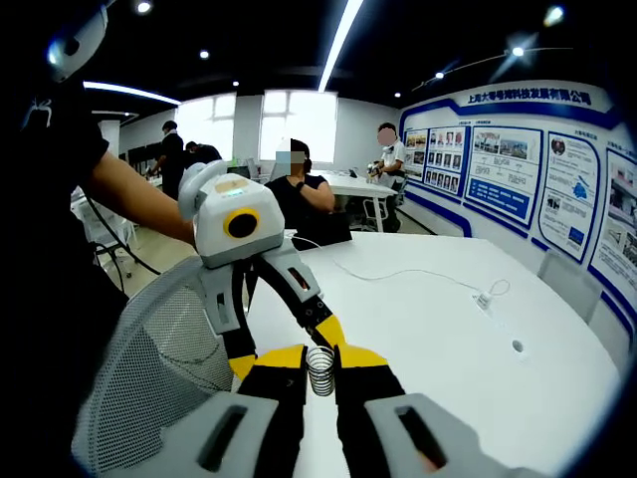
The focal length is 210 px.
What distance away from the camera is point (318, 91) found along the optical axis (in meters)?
3.671

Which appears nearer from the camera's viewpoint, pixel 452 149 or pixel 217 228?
pixel 217 228

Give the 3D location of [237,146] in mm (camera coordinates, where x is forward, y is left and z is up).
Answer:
(4058, 1901, 2234)

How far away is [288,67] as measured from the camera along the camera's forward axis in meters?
2.837

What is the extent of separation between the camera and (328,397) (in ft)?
0.802

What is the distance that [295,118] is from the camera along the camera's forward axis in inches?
155.00

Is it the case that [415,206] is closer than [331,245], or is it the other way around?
[331,245]

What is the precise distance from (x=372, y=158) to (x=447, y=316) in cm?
456.2

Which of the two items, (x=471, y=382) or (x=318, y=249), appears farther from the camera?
(x=318, y=249)

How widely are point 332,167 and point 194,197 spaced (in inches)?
182.19

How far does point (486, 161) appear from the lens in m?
1.843

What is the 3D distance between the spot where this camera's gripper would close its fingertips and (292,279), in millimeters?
67

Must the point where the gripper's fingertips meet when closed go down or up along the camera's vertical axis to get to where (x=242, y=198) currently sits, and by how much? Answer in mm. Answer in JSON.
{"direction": "up", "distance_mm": 95}

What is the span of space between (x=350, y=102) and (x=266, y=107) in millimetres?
1881

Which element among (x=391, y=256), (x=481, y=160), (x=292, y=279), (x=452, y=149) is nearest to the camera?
(x=292, y=279)

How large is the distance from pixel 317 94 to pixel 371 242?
176.20 inches

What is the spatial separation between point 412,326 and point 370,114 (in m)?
4.862

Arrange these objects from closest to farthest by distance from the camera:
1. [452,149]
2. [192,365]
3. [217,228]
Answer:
[217,228], [192,365], [452,149]

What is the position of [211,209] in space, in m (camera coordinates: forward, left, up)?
(0.127, 0.075, 0.025)

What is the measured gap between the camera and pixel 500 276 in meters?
0.583

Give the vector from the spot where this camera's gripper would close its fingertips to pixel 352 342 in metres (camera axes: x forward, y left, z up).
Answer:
(0.224, -0.051, -0.111)

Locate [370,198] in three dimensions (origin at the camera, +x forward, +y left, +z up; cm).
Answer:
(241.0, -57.8, 56.9)

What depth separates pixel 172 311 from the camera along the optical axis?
0.779 ft

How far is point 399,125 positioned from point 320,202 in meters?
4.221

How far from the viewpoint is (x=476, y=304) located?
0.444 m

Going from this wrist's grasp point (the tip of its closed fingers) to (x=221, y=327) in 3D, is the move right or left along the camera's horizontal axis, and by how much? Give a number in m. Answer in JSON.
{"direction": "left", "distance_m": 0.083}

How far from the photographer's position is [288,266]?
181mm
